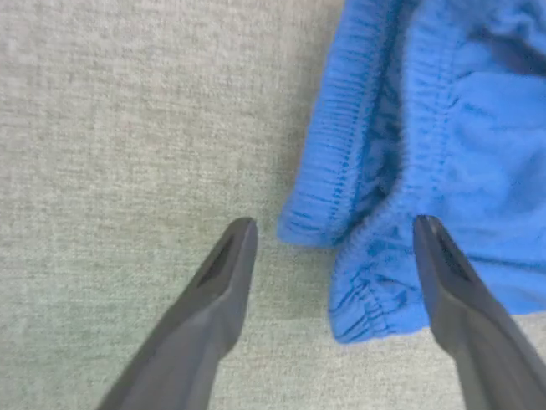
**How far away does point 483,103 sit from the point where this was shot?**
Approx. 11.9 cm.

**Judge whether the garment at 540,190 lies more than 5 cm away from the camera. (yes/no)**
Yes.

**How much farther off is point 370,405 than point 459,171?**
Approx. 3.0 cm.

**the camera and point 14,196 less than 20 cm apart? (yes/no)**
Yes.

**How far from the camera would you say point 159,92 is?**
Approx. 11.7 cm.

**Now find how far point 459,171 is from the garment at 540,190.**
Approx. 2.8 cm.

